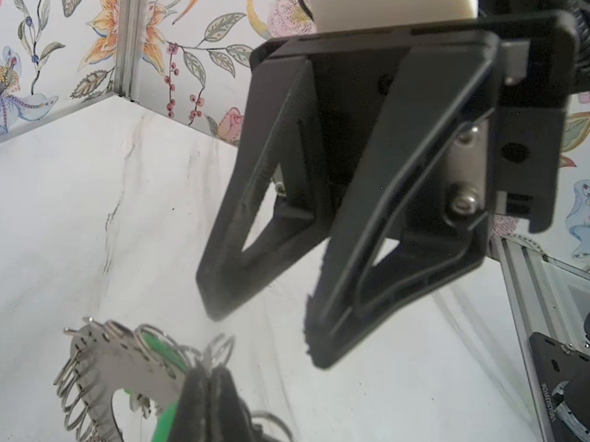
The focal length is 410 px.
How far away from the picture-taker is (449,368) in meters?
0.49

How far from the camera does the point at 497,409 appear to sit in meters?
0.47

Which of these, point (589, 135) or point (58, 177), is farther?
point (589, 135)

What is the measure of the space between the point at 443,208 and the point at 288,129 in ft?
0.17

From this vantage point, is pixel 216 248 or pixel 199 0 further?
pixel 199 0

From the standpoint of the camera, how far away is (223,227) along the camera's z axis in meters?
0.11

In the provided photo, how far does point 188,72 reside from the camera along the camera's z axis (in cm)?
75.3

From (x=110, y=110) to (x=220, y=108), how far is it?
21.3cm

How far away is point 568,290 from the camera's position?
0.69 meters

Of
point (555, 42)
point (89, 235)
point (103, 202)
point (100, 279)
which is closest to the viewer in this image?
point (555, 42)

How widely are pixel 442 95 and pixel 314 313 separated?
62 mm

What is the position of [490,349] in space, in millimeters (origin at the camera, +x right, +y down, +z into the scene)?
(207, 129, 535)

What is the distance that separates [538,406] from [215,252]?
492 millimetres

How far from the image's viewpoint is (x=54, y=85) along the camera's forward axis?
0.61 meters

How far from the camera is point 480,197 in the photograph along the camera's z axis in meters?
0.13

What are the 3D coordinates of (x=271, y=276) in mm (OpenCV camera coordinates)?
(-9, 16, 136)

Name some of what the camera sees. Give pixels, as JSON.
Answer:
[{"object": "keyring", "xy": [116, 367]}]

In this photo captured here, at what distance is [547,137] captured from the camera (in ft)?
0.44
